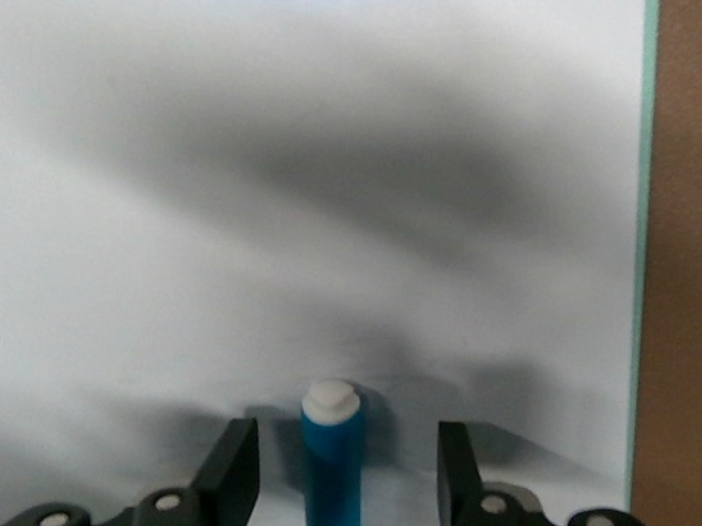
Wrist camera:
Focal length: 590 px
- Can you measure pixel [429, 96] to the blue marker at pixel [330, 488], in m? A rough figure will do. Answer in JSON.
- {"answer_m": 0.10}
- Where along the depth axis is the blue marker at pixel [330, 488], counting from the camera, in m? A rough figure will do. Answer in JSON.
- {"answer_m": 0.16}
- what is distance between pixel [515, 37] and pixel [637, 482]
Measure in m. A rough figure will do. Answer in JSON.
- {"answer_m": 0.13}
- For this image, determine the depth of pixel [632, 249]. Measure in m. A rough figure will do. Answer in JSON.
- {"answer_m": 0.14}
